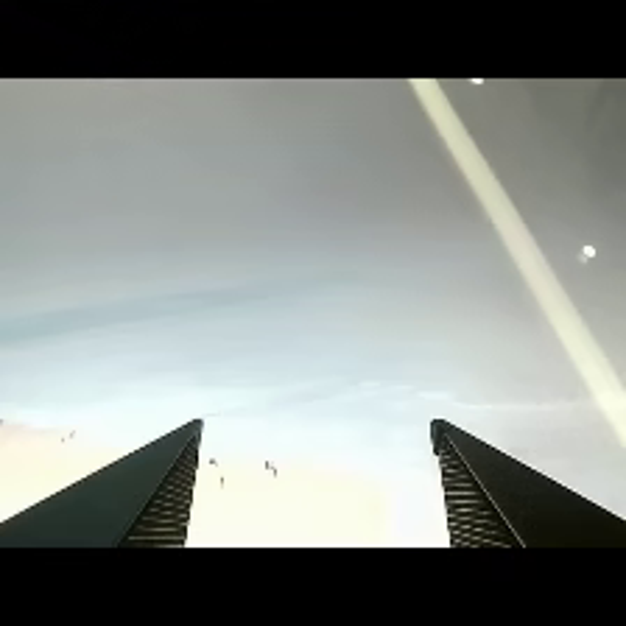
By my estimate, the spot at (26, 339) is 46.6 centimetres from the camera.
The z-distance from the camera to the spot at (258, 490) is 42.7 centimetres.
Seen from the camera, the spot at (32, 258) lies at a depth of 50.5 centimetres.
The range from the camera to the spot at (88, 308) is 48.7 centimetres.
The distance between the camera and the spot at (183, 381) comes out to 46.1 centimetres.
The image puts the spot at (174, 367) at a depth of 46.8 centimetres.
